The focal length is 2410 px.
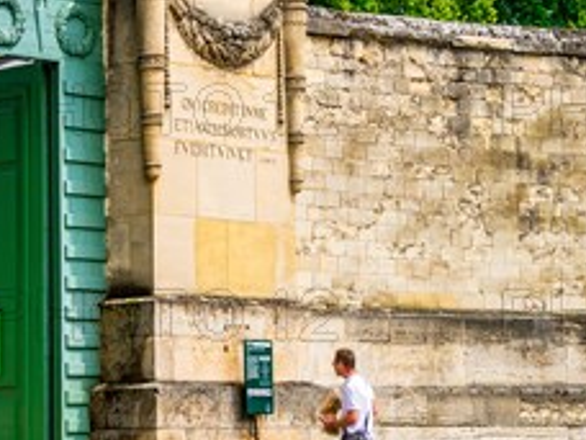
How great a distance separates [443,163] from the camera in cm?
2283

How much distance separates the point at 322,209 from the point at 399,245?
961 mm

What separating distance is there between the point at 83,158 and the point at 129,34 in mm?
1125

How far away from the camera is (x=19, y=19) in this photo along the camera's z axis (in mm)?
19991

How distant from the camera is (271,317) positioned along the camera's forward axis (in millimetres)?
21003

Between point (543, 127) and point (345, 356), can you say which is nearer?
point (345, 356)

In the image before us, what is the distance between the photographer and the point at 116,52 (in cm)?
2067

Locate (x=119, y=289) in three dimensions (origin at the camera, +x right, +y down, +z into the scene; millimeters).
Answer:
(-1478, 591, 20532)

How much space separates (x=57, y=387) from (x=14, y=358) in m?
0.59

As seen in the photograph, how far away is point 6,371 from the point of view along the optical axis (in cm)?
2062

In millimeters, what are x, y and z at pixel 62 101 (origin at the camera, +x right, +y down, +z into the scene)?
(-1947, -1001, 20369)

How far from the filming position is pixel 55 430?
2024 centimetres

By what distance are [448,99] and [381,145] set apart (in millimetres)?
899

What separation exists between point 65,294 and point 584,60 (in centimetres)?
621

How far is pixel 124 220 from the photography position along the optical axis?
2052cm

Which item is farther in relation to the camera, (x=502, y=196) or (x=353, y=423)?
(x=502, y=196)

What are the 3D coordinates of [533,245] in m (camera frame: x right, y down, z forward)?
(2.30, 0.25, 23.21)

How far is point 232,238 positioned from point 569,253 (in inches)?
158

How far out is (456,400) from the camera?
22446 millimetres

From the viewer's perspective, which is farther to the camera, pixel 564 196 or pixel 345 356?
pixel 564 196

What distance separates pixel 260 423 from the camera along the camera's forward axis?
2061 cm
